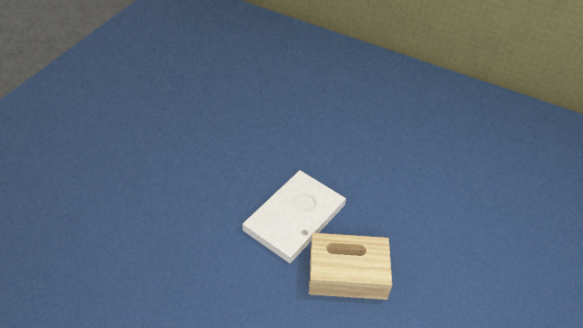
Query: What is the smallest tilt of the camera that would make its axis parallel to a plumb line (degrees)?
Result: 42 deg
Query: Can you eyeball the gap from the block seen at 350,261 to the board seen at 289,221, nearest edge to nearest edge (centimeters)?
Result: 0.7 centimetres
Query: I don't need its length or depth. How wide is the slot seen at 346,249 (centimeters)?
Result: 1.9 centimetres
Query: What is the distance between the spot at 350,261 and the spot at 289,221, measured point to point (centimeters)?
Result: 12.0 centimetres
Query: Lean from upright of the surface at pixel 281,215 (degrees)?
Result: 90 deg
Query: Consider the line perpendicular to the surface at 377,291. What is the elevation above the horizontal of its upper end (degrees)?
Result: 0 deg
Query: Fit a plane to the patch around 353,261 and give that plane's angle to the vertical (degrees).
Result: 90 deg
